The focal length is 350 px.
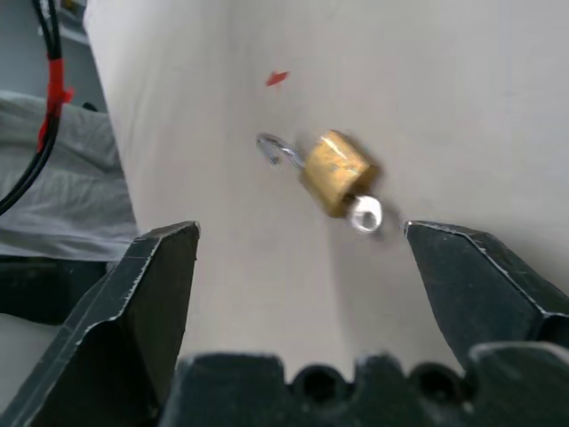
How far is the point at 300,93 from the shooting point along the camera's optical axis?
0.147m

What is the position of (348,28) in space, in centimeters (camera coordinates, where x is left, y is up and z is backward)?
(-2.4, 7.0, -13.4)

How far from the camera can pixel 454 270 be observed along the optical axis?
7.9cm

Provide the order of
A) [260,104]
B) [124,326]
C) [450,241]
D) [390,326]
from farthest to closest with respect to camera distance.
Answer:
[260,104], [390,326], [450,241], [124,326]

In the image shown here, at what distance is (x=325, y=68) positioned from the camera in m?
0.139

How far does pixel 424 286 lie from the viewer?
0.327 ft

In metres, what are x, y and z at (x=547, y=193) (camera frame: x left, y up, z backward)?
(-0.063, 0.005, -0.084)

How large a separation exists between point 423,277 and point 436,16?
81 mm

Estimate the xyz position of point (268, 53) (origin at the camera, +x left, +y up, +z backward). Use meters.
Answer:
(0.008, 0.075, -0.166)

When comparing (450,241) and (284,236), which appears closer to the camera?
(450,241)

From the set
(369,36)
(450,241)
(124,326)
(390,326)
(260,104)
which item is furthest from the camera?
(260,104)

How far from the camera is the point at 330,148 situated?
12.4 cm

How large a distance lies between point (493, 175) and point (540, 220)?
0.052 feet

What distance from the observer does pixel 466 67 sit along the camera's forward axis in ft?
0.331

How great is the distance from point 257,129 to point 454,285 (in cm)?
11.4

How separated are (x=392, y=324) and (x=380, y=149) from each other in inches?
2.20

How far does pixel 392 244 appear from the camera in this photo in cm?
11.0

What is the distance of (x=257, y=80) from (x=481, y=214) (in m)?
0.119

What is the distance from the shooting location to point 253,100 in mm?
169

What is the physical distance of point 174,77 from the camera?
0.238 metres

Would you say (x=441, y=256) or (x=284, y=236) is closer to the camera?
(x=441, y=256)

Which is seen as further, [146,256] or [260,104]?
[260,104]
